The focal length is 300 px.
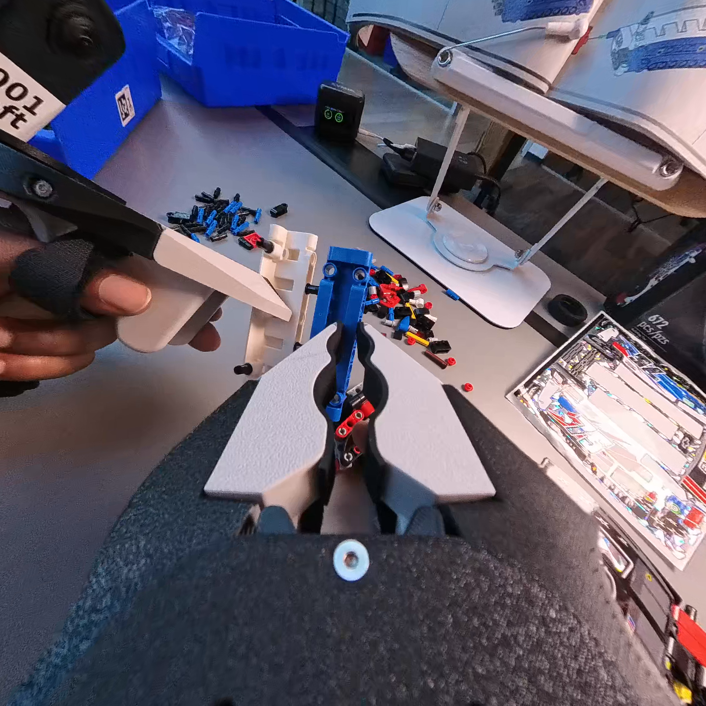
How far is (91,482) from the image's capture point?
0.16 m

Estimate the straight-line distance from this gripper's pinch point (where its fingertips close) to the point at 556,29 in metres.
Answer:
0.26

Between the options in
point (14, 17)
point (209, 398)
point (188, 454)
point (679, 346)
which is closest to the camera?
point (188, 454)

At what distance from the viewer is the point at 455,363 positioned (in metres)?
0.28

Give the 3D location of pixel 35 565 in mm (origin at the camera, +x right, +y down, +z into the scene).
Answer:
(-151, 101, 141)

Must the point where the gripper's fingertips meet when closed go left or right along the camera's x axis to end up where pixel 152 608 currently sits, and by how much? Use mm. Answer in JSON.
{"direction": "left", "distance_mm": 30}

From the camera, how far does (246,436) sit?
76mm

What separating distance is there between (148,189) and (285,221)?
14.3cm

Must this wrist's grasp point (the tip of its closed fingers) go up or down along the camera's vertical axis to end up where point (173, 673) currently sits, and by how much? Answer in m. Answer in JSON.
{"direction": "down", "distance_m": 0.056}

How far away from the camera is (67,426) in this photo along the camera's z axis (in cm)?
17.6

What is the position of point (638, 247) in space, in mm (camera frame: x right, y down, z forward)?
(2347, -866, 2434)

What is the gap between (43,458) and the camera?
0.540 feet

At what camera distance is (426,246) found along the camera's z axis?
376 millimetres

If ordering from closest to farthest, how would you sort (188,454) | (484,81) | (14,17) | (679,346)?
(188,454) → (14,17) → (484,81) → (679,346)

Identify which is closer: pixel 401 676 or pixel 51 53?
pixel 401 676

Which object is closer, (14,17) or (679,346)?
(14,17)

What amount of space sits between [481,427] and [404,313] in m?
0.22

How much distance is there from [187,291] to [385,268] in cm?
23.0

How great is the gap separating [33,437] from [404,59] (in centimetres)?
40.8

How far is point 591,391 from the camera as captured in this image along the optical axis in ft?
0.93

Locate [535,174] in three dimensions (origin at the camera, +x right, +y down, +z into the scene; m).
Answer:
(1.761, -1.722, 2.858)

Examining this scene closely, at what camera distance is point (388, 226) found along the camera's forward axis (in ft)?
1.25

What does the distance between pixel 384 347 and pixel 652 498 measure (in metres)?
0.28

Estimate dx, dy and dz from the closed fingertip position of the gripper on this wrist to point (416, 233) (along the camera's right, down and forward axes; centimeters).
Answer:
(8.3, -14.2, 23.5)

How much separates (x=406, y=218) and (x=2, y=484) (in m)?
0.44

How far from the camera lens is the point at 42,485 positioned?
0.16 metres

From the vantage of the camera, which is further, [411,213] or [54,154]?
[411,213]
